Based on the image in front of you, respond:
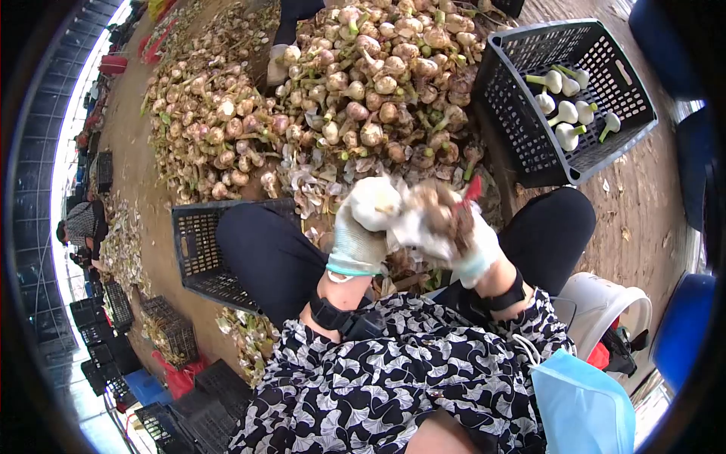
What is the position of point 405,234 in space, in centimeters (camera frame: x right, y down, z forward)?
(3.6, 1.5, 21.4)

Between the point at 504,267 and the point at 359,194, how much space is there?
0.652 ft

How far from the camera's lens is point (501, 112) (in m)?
0.417

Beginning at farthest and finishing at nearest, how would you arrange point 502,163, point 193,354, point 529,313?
1. point 193,354
2. point 502,163
3. point 529,313

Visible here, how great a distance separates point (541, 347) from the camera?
0.669 feet

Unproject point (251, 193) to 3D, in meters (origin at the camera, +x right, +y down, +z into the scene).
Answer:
(-0.413, -0.086, 0.759)

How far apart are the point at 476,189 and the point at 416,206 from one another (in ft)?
1.458

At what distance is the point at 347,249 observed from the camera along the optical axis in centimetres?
27.7

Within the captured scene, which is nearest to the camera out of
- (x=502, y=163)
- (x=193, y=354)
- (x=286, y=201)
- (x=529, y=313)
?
(x=529, y=313)

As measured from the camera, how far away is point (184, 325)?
97.1 cm

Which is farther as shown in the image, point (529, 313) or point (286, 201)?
point (286, 201)

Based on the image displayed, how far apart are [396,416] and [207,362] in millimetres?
1452

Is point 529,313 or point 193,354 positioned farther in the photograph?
point 193,354

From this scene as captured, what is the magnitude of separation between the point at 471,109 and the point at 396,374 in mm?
616

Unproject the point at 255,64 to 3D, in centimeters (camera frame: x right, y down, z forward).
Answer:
(-46.0, -63.5, 73.0)

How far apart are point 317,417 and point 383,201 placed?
23.6 cm

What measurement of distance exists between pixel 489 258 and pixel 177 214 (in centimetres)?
87.9

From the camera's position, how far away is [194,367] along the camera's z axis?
90.1 centimetres

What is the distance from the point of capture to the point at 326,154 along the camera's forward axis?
1.964 feet

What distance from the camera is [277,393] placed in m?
0.188

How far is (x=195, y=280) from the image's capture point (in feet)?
2.193

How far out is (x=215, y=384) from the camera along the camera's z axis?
0.714 meters
